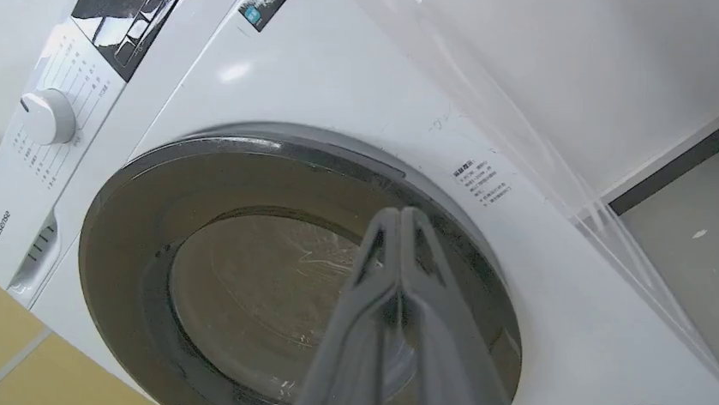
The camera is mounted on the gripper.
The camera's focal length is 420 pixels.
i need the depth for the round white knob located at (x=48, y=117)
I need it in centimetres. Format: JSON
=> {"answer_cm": 45.5}
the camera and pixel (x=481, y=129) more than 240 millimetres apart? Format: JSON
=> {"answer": true}
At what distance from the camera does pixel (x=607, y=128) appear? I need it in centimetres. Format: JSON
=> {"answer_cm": 79.1}
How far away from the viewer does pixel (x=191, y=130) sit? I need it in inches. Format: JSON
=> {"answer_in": 16.8}
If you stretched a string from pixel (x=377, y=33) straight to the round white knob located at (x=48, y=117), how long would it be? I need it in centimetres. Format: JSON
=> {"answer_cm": 36.4}
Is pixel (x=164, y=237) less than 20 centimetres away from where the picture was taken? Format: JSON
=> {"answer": false}
